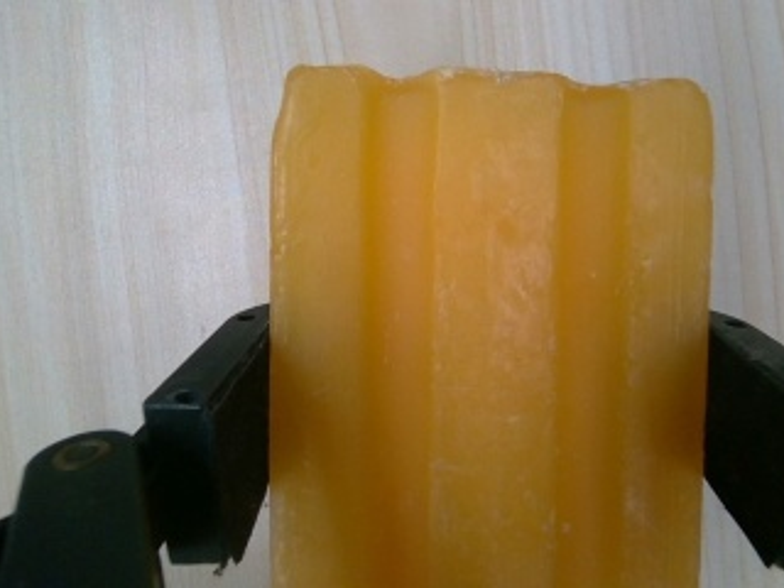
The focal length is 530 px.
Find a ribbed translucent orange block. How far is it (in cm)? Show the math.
Pixel: (491, 204)
Edges: (274, 327), (707, 332)
Size in the image = sqrt((707 - 274)^2 + (332 - 327)^2) = 433 px
Actual size ≈ 6.3 cm
Distance = focal length * actual size / size in the image = 530 * 6.3 / 433 = 7.7 cm
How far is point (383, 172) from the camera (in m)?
0.077
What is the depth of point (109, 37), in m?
0.167
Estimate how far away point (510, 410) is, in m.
0.075
